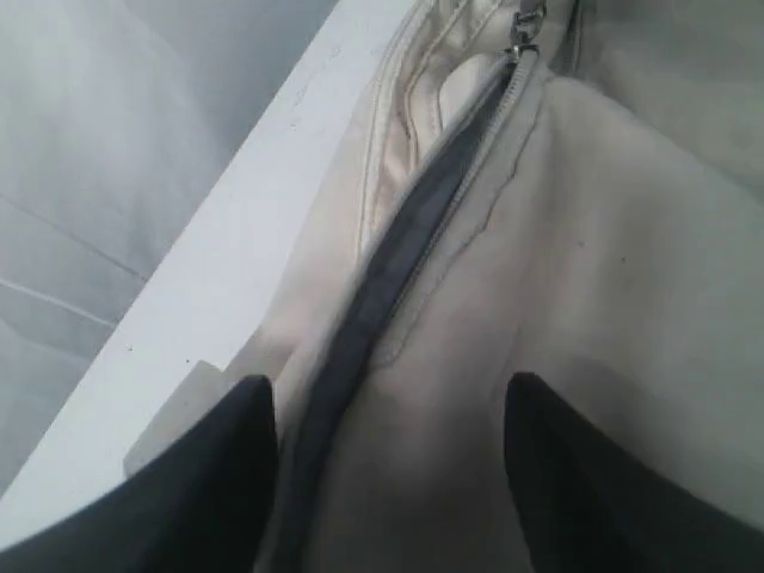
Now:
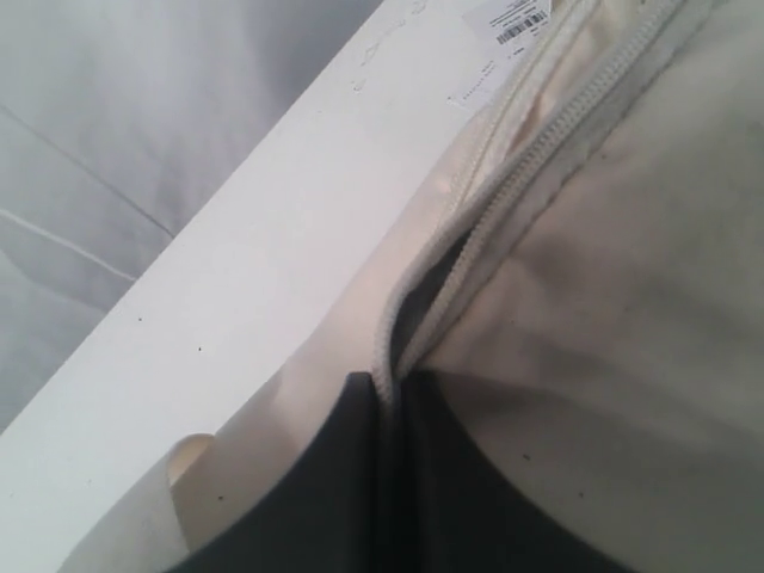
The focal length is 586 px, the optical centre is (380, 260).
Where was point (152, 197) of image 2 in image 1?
[124, 248]
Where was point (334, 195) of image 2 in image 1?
[285, 214]
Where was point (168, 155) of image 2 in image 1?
[134, 208]
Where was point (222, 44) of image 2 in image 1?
[169, 106]
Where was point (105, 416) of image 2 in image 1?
[110, 437]
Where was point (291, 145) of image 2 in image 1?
[243, 180]
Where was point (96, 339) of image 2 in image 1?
[91, 377]
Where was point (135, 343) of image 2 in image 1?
[128, 371]
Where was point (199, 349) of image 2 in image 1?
[187, 362]
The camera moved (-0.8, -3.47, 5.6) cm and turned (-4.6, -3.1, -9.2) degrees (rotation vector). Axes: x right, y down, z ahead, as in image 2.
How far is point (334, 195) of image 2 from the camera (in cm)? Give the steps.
Same point in image 1: (285, 214)
Lens distortion: small
Corrected for the turn = (285, 214) rotated by (4.6, 3.1, 9.2) degrees = (329, 155)
Shift in y = 155 - 195 = -40 px
Pixels from centre = 155 - 260 = -105 px
Depth = (focal length * move down - pixels from centre * move ahead) / shift = (586 * (-3.47) - (-105) * 5.6) / (-40) = (-2033.42 - (-588)) / (-40) = -1445.42 / (-40) = 36.1 cm
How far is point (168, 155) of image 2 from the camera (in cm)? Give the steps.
Same point in image 1: (134, 208)
Lens distortion: small
Corrected for the turn = (134, 208) rotated by (4.6, 3.1, 9.2) degrees = (183, 126)
Shift in y = 126 - 155 = -29 px
Pixels from centre = 126 - 260 = -134 px
Depth = (focal length * move down - pixels from centre * move ahead) / shift = (586 * (-3.47) - (-134) * 5.6) / (-29) = (-2033.42 - (-750.4)) / (-29) = -1283.02 / (-29) = 44.2 cm
